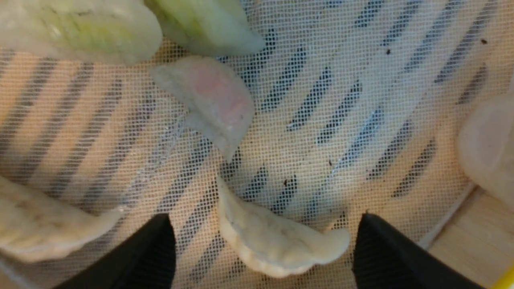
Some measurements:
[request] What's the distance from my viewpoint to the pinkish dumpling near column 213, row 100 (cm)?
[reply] Roughly 13.1 centimetres.
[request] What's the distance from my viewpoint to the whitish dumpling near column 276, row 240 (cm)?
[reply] Roughly 13.8 centimetres.
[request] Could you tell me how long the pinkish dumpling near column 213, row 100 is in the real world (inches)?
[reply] About 1.4 inches, I think.
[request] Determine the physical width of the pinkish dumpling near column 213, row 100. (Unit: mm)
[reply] It measures about 25 millimetres.
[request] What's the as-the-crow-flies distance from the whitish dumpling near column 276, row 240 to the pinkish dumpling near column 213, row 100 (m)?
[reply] ~0.058 metres
